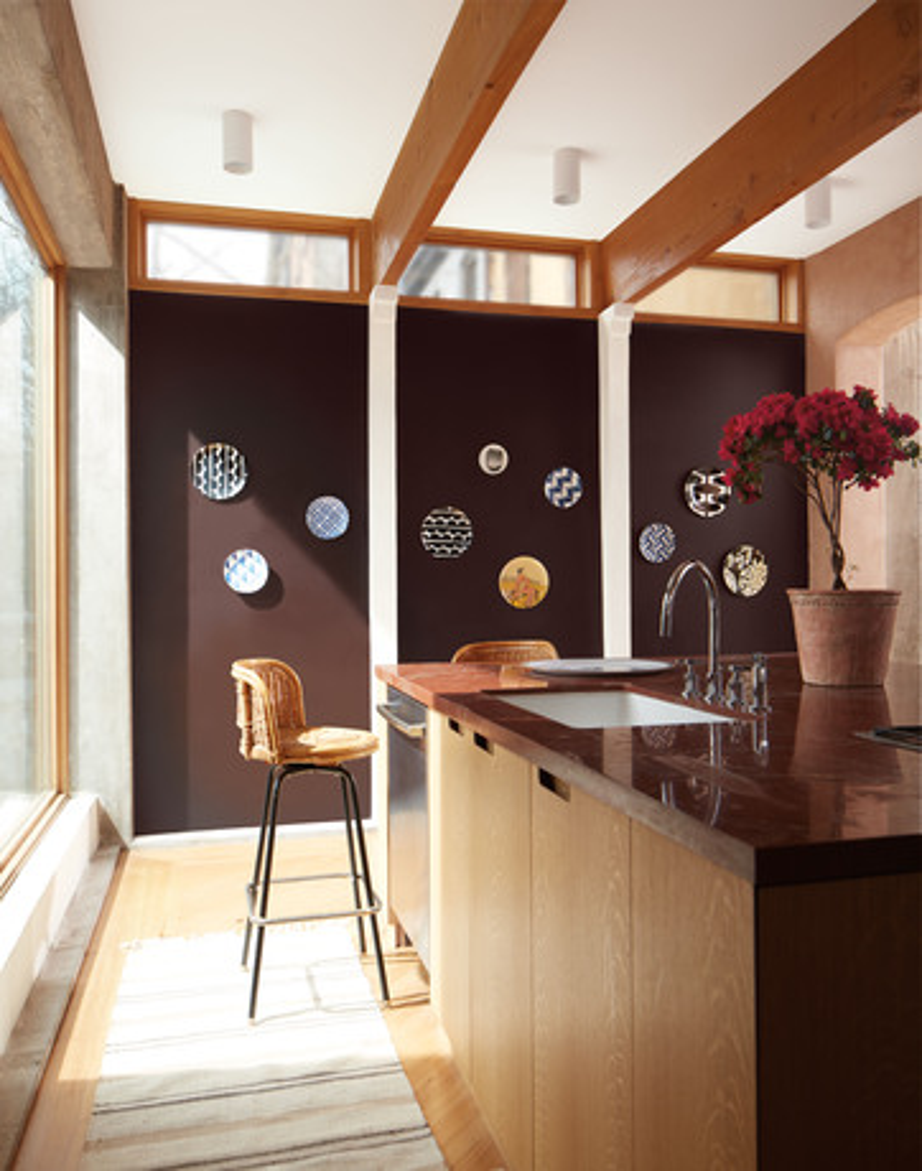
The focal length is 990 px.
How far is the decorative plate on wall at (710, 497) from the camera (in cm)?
561.3
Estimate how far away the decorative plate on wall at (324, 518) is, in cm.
503.5
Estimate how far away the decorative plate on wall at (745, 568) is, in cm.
566.0
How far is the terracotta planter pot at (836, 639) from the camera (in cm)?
249.2
